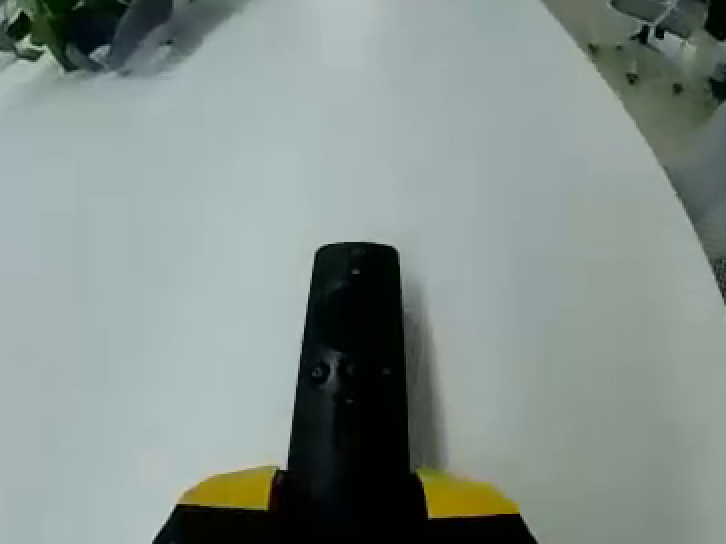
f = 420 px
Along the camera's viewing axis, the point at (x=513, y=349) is 18.5 cm out.
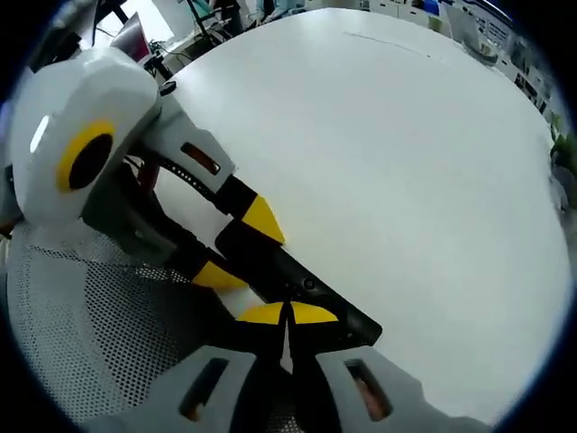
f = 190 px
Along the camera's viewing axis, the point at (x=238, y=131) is 22.0 cm out.
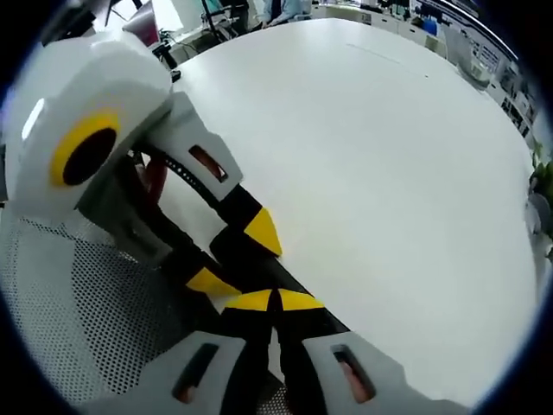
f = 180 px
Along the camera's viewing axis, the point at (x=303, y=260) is 14.5 cm out.
